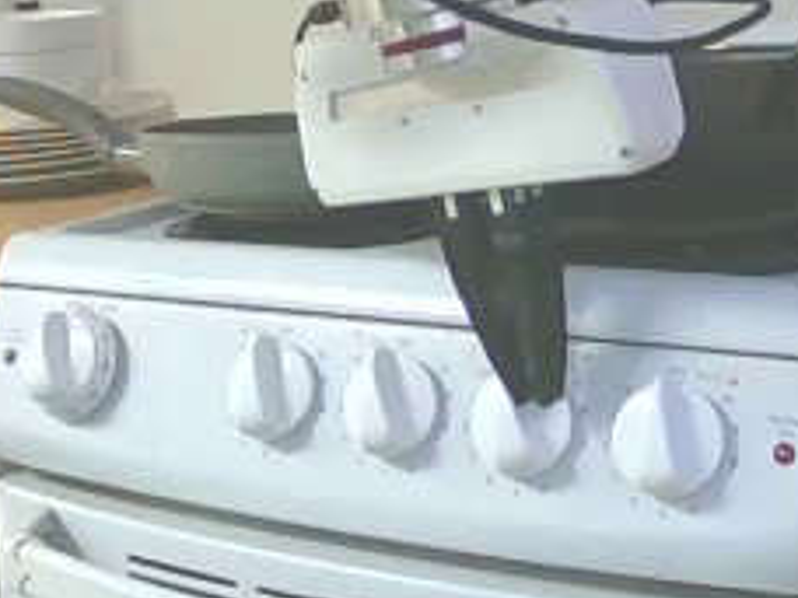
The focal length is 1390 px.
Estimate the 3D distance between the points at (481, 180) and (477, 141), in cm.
1.7
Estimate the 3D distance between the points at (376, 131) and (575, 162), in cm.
11.3
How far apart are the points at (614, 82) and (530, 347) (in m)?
0.14
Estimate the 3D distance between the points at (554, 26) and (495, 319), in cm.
14.6
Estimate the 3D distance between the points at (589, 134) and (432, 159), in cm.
8.9
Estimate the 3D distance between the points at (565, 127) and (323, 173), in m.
0.15
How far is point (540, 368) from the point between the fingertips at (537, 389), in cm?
1.8
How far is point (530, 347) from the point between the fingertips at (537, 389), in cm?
2.9
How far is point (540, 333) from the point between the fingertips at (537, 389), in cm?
3.1
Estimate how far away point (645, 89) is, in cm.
53.4
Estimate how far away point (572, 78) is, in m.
0.54
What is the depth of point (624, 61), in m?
0.53
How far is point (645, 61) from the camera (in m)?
0.54
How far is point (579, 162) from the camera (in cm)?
54.8
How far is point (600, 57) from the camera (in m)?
0.53
